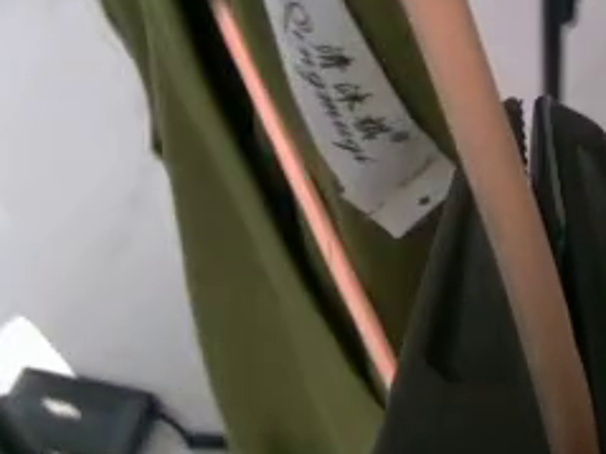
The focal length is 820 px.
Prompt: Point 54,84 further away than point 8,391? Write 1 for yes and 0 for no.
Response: 1

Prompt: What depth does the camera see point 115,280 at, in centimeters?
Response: about 130 centimeters

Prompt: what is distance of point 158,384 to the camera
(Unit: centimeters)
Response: about 121 centimeters

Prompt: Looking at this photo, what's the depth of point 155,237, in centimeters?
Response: about 133 centimeters

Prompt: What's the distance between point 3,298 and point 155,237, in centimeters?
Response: about 23 centimeters

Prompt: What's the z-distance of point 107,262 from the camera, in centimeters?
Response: about 132 centimeters

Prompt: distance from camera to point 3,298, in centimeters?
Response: about 134 centimeters

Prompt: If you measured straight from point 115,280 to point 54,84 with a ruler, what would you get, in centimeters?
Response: about 42 centimeters

